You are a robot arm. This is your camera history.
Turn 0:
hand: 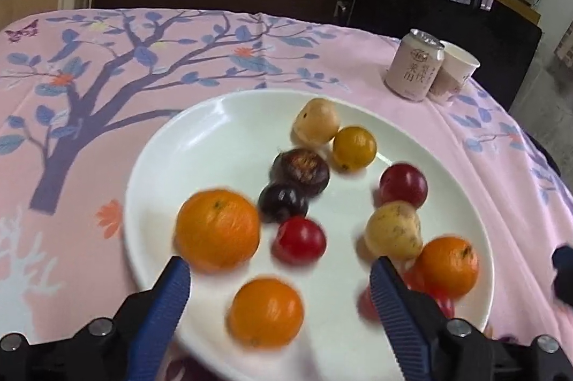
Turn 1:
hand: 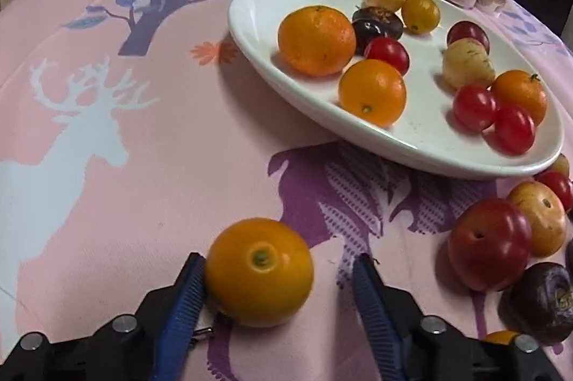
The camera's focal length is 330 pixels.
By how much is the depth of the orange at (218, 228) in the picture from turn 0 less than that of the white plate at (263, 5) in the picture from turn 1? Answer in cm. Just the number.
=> 6.0
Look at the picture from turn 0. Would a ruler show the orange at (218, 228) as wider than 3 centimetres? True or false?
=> true
